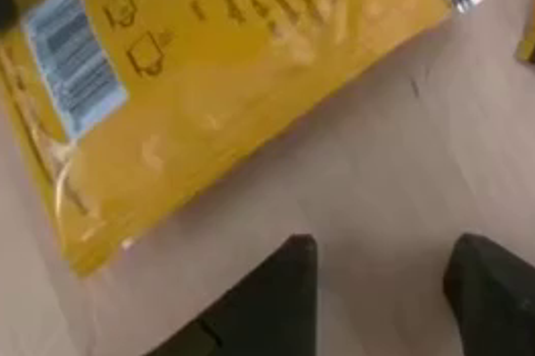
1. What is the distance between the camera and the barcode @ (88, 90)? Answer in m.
0.105 metres or so.
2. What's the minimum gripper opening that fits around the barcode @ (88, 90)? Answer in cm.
The barcode @ (88, 90): about 1.1 centimetres.
